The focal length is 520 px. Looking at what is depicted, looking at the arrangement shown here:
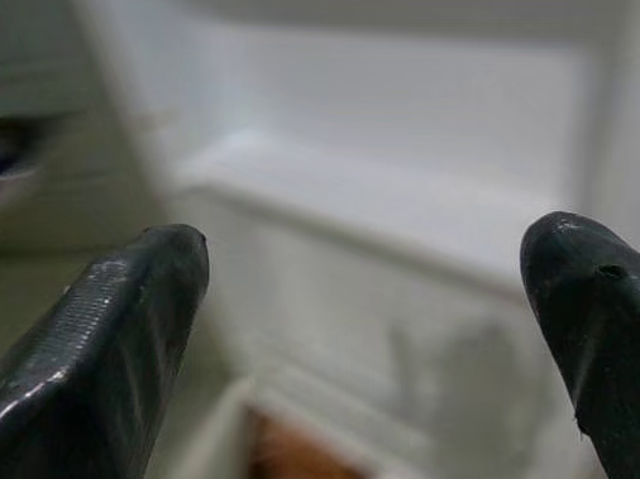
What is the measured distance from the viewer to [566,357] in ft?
0.280

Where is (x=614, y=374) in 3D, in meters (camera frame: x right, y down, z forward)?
(0.042, 0.019, 0.073)

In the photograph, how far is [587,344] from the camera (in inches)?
3.11

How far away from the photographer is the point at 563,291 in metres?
0.085

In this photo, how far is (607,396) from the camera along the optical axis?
7.4 cm

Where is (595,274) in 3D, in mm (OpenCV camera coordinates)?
(42, 5, 77)

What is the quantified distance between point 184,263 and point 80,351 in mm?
32

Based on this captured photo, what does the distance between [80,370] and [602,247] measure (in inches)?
2.98

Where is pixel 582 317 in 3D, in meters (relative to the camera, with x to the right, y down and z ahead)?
(0.042, 0.012, 0.080)

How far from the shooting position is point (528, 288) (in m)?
0.098

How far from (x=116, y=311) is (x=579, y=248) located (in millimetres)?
71

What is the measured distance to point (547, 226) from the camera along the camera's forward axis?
94mm

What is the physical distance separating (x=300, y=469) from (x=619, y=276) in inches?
32.98

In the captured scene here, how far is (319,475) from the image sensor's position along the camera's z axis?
0.816m

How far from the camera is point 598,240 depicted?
0.082 meters

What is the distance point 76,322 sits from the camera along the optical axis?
0.064m
